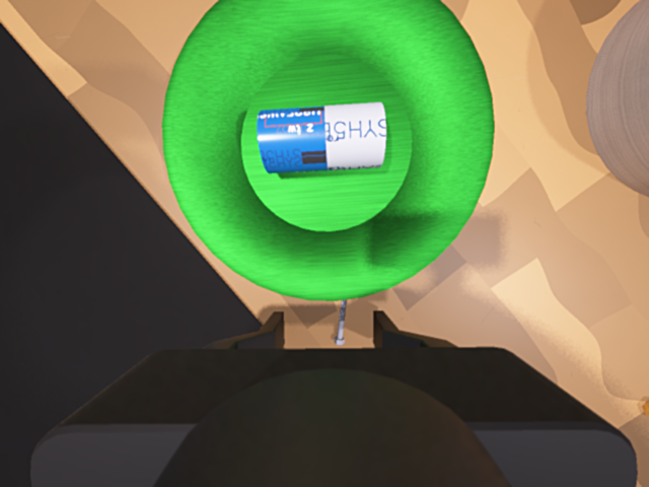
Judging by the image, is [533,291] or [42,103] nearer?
[533,291]

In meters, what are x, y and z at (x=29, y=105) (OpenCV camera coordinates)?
(-0.606, -0.285, 0.570)

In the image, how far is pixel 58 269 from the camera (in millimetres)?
384

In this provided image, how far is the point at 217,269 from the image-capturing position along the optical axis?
0.145 metres

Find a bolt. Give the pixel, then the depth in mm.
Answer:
(339, 337), 143 mm

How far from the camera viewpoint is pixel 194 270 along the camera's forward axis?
2.171ft

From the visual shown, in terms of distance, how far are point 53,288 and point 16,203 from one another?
0.152 m

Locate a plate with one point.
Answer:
(329,210)

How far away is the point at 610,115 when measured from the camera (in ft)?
0.395

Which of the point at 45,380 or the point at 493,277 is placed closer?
the point at 493,277

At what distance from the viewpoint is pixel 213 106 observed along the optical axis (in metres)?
0.126

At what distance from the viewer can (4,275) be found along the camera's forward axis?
32.5 centimetres

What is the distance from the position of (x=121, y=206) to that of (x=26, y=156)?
15.7 cm

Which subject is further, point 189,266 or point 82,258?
point 189,266

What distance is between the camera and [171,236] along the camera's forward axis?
680 millimetres

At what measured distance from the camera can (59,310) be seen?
349 millimetres

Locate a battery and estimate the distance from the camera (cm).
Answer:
(321, 138), 10.7 cm

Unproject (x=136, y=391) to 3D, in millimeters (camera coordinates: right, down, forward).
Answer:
(-42, 33, 61)

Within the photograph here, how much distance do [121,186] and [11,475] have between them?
0.570 metres

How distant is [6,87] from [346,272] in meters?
0.826
